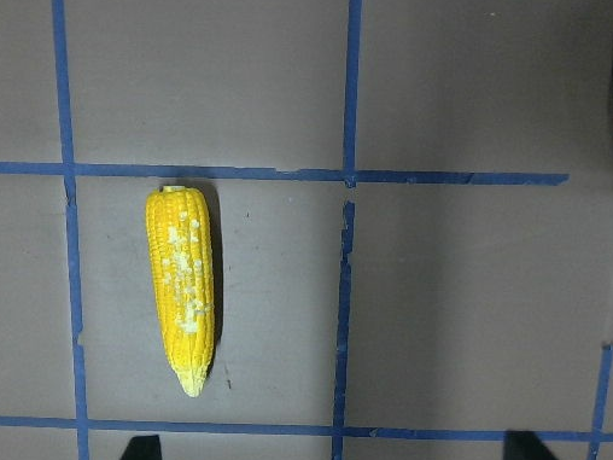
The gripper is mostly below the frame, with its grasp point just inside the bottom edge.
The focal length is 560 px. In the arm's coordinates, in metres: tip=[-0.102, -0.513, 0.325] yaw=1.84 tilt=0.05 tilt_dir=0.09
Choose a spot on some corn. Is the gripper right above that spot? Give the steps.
Corn: at (177, 214)
Spot straight below the gripper: (304, 251)
Error right in the picture: about -0.099 m
Error up in the picture: about 0.039 m
Picture right, in the arm's axes = (cos(yaw), sin(yaw)) = (cos(1.84), sin(1.84)) = (-0.266, 0.964)
Picture up, in the arm's axes = (-sin(yaw), cos(yaw)) = (-0.964, -0.266)
Move = error right * picture right + error up * picture up = -0.099 * (-0.266, 0.964) + 0.039 * (-0.964, -0.266) = (-0.011, -0.106) m
Goal = tip + move = (-0.102, -0.513) + (-0.011, -0.106) = (-0.113, -0.619) m
Length of the move = sqrt((-0.011)^2 + (-0.106)^2) = 0.107 m
Lined up (within 0.02 m)? 0.107 >= 0.02, so no
